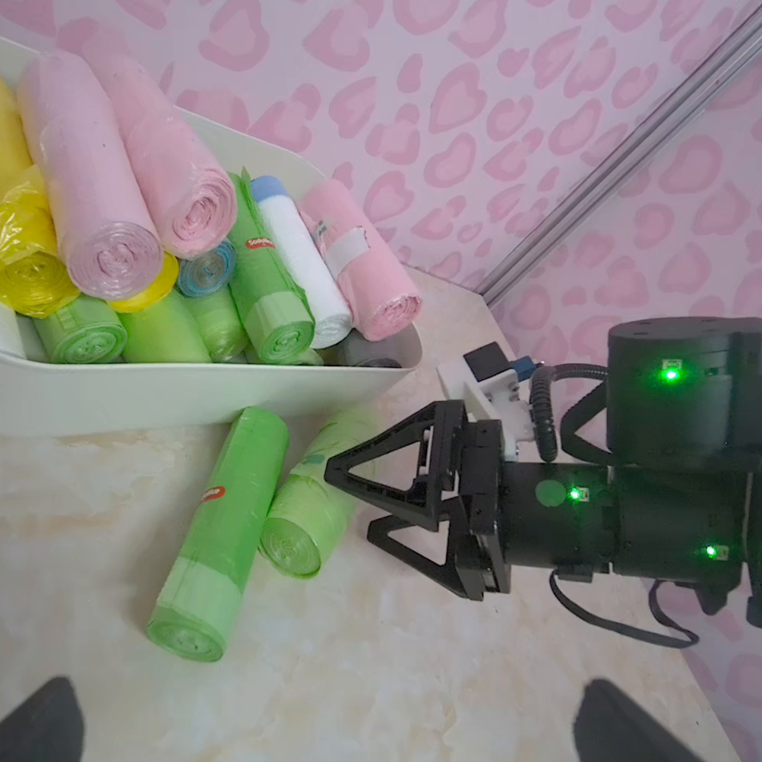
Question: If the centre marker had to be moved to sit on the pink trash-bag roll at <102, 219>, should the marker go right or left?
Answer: Left.

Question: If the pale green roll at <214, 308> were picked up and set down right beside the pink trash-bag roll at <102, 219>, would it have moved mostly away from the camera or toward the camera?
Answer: Toward the camera.

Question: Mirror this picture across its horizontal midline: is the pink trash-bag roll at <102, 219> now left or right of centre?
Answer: Left.

